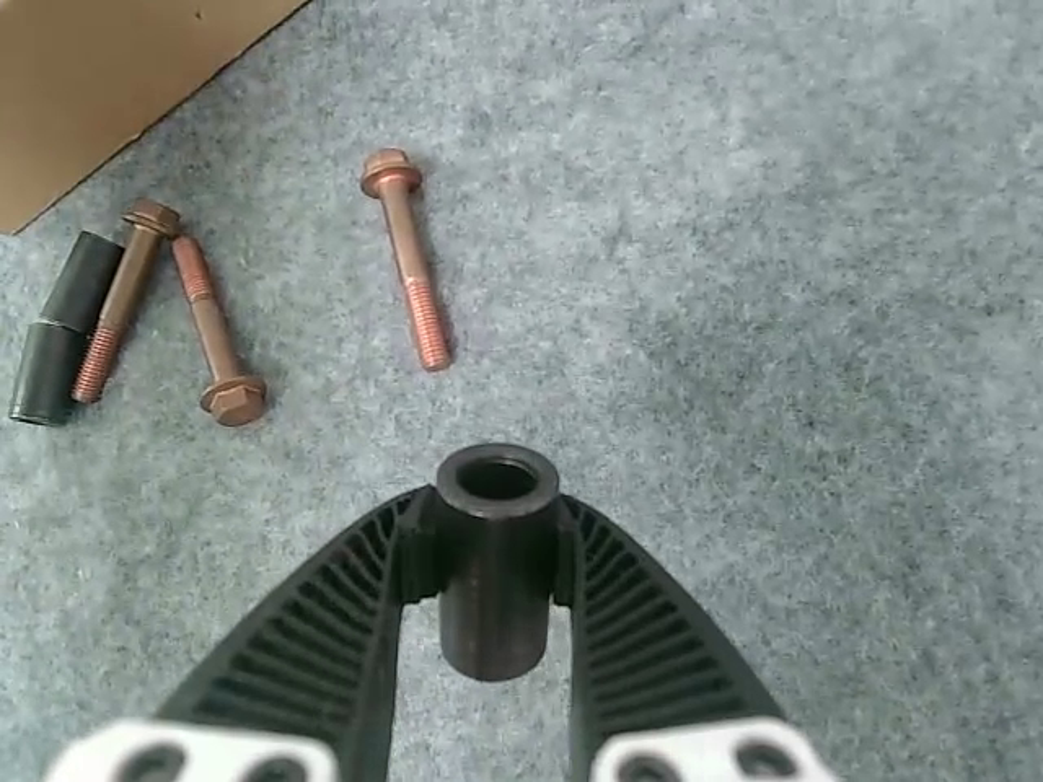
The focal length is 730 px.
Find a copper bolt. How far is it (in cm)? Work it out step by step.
Location: (393, 178)
Edges: (381, 149), (451, 358)
Size in the image = sqrt((451 - 381)^2 + (358 - 149)^2) = 220 px
Actual size ≈ 7.2 cm
Distance from the camera = focal length * actual size / size in the image = 730 * 7.2 / 220 = 23.9 cm
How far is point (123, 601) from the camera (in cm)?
24.4
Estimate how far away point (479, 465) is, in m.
0.128
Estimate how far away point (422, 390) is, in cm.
23.7
